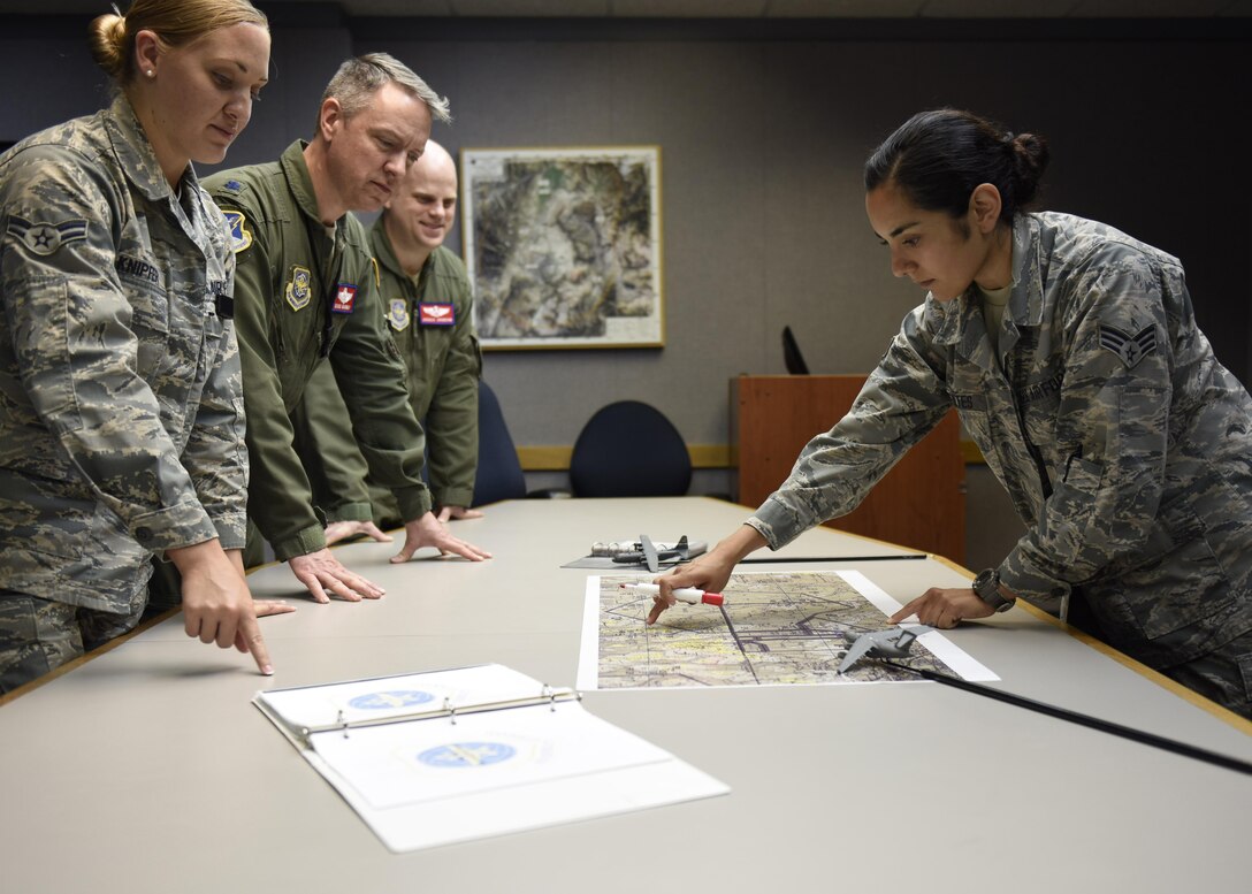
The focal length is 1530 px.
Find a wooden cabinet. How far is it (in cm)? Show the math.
Pixel: (893, 501)
Edges: (733, 398), (963, 519)
Apparent size = sqrt((963 - 733)**2 + (519 - 398)**2) = 260 px
Actual size ~ 75.9 cm
Depth = focal length * actual size / apparent size = 1530 * 75.9 / 260 = 446.6 cm
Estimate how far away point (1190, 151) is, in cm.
494.6
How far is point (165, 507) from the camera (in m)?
1.633
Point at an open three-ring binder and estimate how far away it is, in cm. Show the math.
Pixel: (474, 755)
Edges: (257, 707), (726, 789)
Apparent size = sqrt((726 - 257)**2 + (789 - 707)**2) = 476 px
Actual size ~ 43.6 cm
Depth = focal length * actual size / apparent size = 1530 * 43.6 / 476 = 140.1 cm
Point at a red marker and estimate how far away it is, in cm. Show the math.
Pixel: (679, 594)
Edges: (621, 585), (725, 600)
Apparent size = sqrt((725 - 621)**2 + (600 - 585)**2) = 105 px
Actual size ~ 13.0 cm
Depth = focal length * actual size / apparent size = 1530 * 13.0 / 105 = 189.4 cm
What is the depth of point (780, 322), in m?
4.928
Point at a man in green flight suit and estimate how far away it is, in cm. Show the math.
Pixel: (329, 315)
Edges: (322, 601), (349, 60)
Apparent size = sqrt((349 - 322)**2 + (601 - 60)**2) = 542 px
Actual size ~ 87.5 cm
Depth = focal length * actual size / apparent size = 1530 * 87.5 / 542 = 247.0 cm
